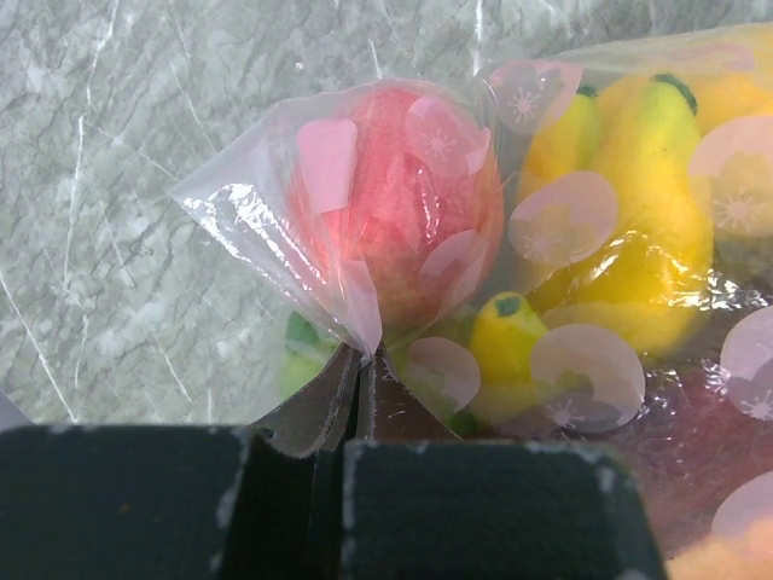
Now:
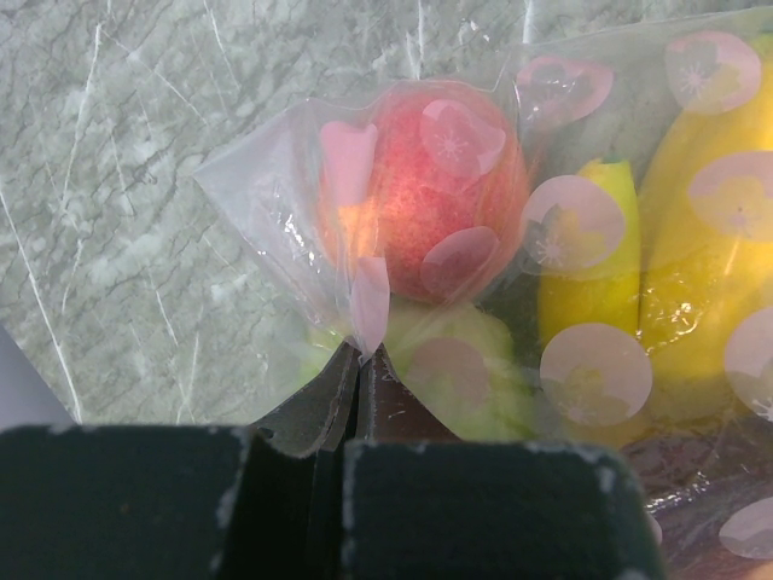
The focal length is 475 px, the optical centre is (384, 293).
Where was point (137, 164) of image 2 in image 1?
[132, 239]
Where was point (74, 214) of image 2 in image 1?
[76, 293]
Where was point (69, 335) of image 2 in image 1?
[84, 406]
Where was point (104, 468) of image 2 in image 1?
on the gripper
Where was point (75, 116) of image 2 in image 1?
[67, 202]
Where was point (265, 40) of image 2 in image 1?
[239, 113]
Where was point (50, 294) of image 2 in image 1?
[61, 370]
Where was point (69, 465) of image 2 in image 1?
on the gripper
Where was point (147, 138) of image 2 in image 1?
[139, 214]
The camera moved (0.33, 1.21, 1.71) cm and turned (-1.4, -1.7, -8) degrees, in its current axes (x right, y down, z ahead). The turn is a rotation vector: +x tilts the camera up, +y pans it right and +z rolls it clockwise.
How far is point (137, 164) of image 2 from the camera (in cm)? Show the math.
Match in image 1: (132, 239)
Lens distortion: small
Corrected for the turn = (132, 239) rotated by (1.4, 1.7, 8) degrees = (159, 195)
Shift in y = 195 - 164 = 31 px
Pixels from centre = 195 - 293 = -98 px
Depth = (focal length * move down - pixels from centre * move ahead) / shift = (475 * 1.21 - (-98) * 1.71) / 31 = (574.75 - (-167.58)) / 31 = 742.33 / 31 = 23.9 cm
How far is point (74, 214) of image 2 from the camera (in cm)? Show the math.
Match in image 1: (76, 293)
Lens distortion: small
Corrected for the turn = (76, 293) rotated by (1.4, 1.7, 8) degrees = (99, 240)
Shift in y = 240 - 214 = 26 px
Pixels from centre = 240 - 293 = -53 px
Depth = (focal length * move down - pixels from centre * move ahead) / shift = (475 * 1.21 - (-53) * 1.71) / 26 = (574.75 - (-90.63)) / 26 = 665.38 / 26 = 25.6 cm
